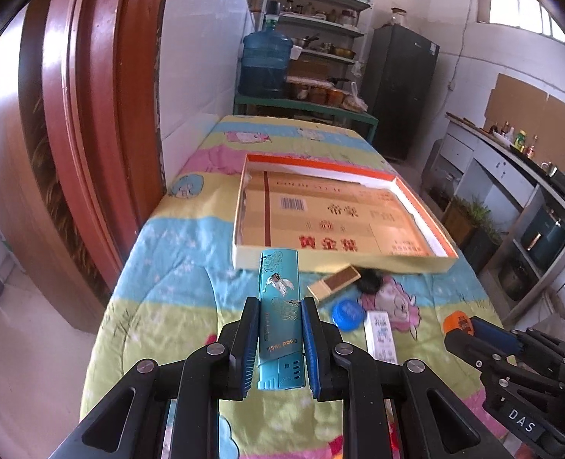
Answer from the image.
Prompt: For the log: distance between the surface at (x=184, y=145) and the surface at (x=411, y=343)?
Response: 47 centimeters

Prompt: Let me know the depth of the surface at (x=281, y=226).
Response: 29 centimeters

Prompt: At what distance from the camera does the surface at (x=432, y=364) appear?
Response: 17 centimeters

